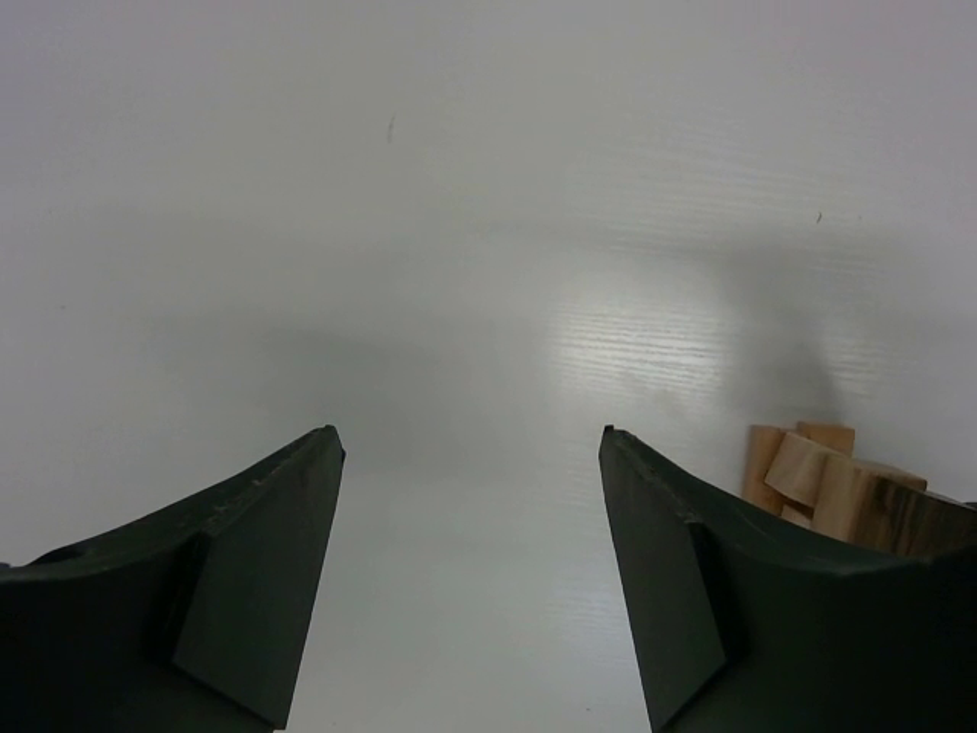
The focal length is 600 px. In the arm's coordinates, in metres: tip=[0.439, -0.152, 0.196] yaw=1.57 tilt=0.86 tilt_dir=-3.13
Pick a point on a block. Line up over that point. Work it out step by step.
Block: pixel (832, 435)
Going straight down, the gripper lands at: (483, 396)
Offset right in the image ≈ 0.186 m
Offset up in the image ≈ -0.021 m
Image right, in the arm's axes = (cos(yaw), sin(yaw)) = (cos(1.57), sin(1.57)) = (0.001, 1.000)
Image up, in the arm's axes = (-sin(yaw), cos(yaw)) = (-1.000, 0.001)
Move = offset right × image right + offset up × image up = 0.186 × (0.001, 1.000) + (-0.021) × (-1.000, 0.001) = (0.021, 0.186) m
Target = tip + move = (0.439, -0.152) + (0.021, 0.186) = (0.460, 0.034) m
Length of the move = √(0.021² + 0.186²) = 0.187 m
Lined up to begin with (within 0.02 m)? 0.187 ≥ 0.02, so no
